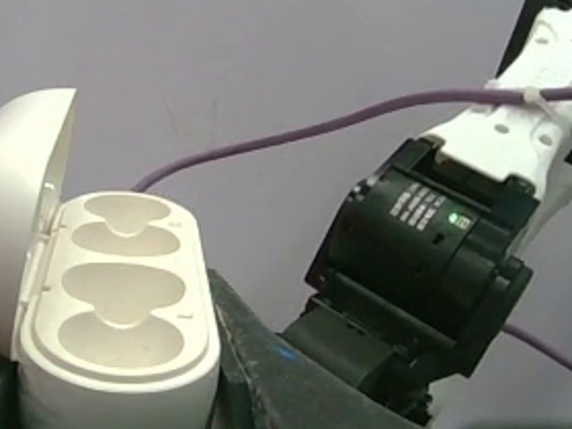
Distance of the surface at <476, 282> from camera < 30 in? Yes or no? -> Yes
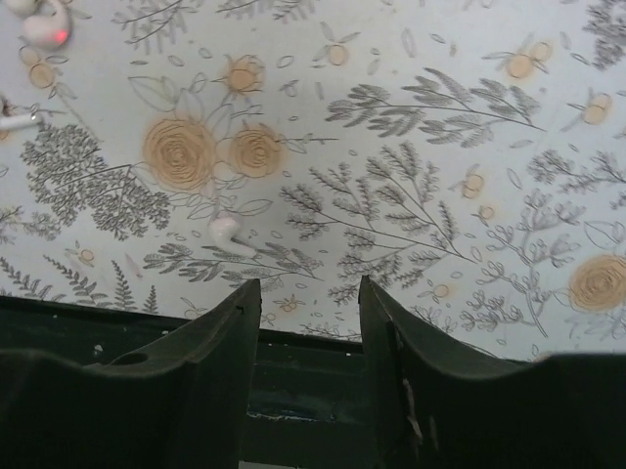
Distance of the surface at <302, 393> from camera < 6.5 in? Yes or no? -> No
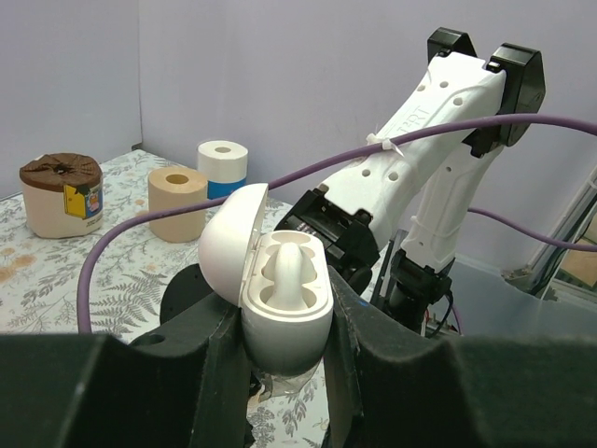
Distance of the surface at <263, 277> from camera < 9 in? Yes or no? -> Yes
